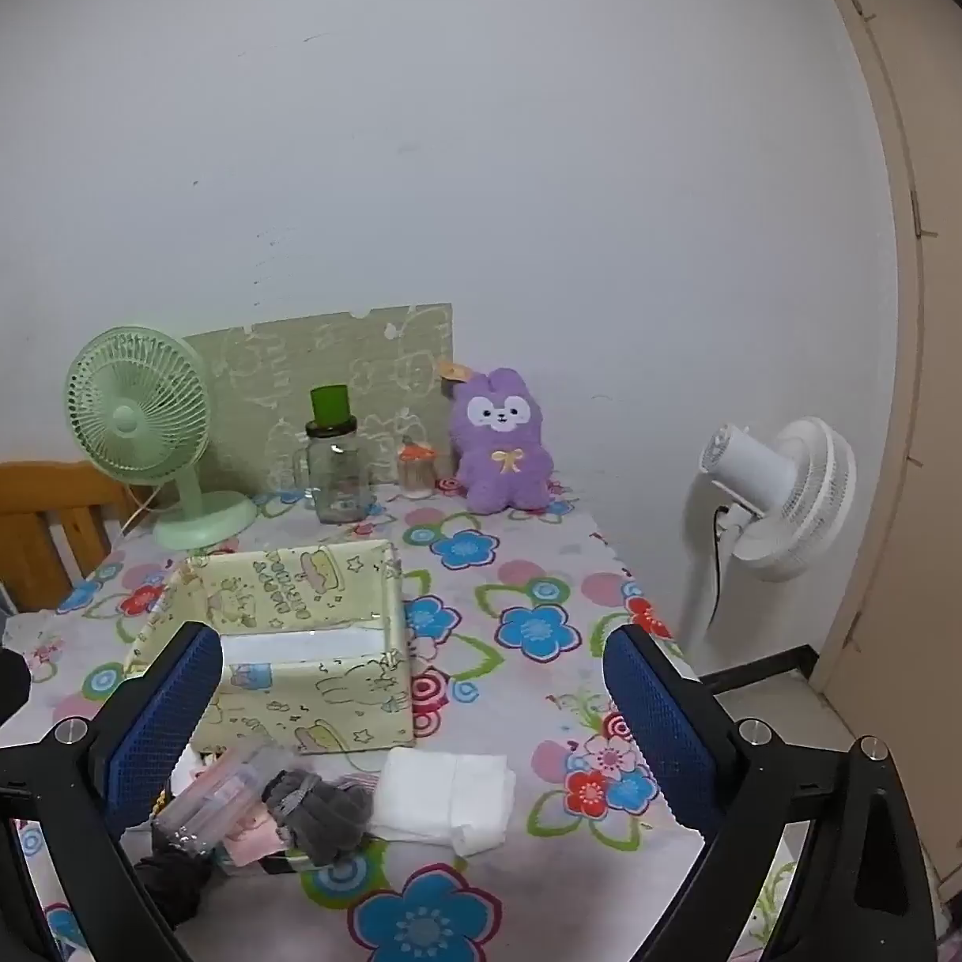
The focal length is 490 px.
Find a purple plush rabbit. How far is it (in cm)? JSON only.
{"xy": [496, 423], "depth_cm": 66.5}
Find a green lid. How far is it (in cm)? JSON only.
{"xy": [329, 401], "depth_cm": 62.6}
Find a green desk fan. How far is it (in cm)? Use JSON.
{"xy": [136, 390], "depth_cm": 51.2}
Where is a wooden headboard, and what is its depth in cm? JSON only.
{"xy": [4, 515], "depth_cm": 78.2}
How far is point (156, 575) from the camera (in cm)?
57.7
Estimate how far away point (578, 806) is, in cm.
25.6
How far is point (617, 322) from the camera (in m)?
0.711
